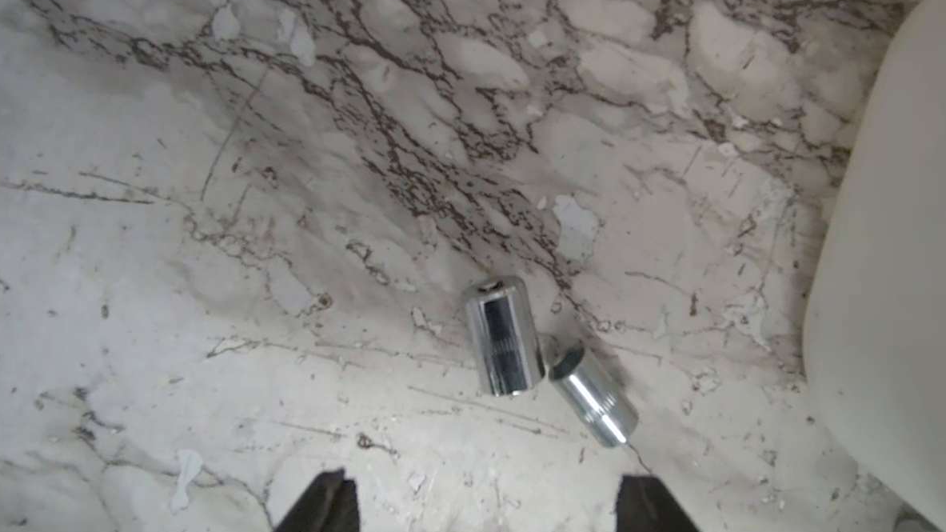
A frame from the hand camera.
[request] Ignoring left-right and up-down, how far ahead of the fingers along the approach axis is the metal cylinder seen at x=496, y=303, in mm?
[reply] 49 mm.
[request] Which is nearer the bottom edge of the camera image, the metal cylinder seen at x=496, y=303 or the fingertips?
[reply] The fingertips.
